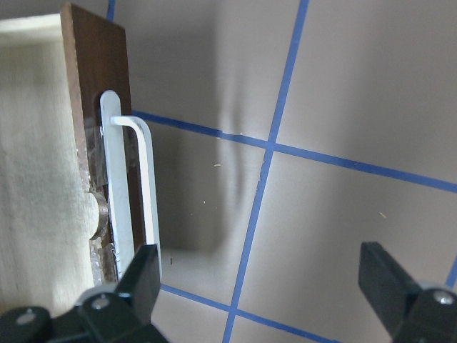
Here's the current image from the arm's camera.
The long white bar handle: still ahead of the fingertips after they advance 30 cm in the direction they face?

No

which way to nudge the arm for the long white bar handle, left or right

Left

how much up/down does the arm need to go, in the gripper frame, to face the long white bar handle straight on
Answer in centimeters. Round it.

Up by 5 cm

